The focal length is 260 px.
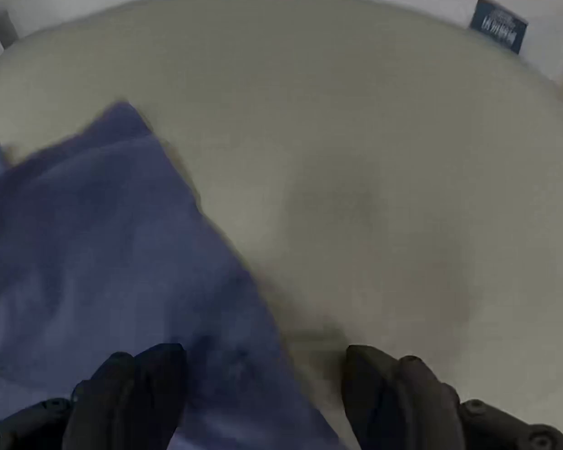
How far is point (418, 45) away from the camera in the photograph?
0.765 feet

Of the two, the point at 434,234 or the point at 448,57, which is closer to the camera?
the point at 434,234

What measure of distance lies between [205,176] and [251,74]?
0.336 feet

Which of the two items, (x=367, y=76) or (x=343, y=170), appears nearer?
(x=343, y=170)

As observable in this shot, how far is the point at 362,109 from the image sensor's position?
0.516 feet

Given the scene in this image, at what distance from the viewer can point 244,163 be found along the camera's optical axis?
13.2cm

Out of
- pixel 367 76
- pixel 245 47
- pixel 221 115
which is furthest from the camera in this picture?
pixel 245 47

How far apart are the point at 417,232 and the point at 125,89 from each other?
0.775ft

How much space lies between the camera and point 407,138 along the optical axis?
14.6cm

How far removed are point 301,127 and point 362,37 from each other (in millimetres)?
185

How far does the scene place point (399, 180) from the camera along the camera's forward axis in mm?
133

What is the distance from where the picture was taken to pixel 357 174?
0.13 metres

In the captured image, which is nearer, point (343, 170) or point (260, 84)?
point (343, 170)

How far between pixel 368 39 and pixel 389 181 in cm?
20.1

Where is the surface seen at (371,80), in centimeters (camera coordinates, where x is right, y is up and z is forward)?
(7.2, 11.4, 17.7)

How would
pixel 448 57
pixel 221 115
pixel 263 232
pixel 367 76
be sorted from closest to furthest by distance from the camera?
pixel 263 232 → pixel 221 115 → pixel 367 76 → pixel 448 57

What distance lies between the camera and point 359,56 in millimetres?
199

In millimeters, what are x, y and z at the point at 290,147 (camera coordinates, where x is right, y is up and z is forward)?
(5, 43, 138)

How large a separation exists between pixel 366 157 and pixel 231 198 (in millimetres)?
77

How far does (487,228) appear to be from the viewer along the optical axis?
12.4 centimetres

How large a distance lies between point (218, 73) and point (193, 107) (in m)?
0.05

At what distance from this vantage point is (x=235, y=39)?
0.690 ft

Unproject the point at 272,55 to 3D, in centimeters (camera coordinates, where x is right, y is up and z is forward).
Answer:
(-0.6, 14.5, 19.1)
